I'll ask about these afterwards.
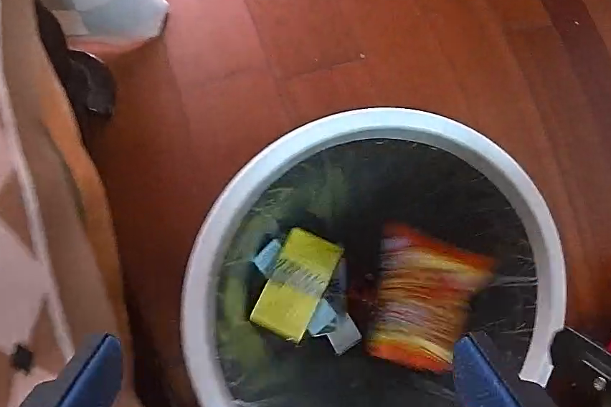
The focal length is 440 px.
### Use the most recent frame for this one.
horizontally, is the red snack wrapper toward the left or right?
right

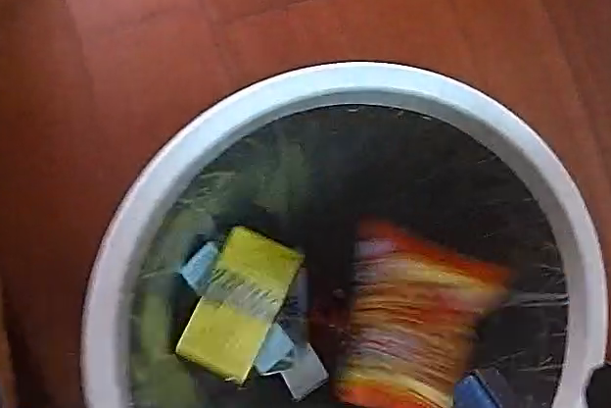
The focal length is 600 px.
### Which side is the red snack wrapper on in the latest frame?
right

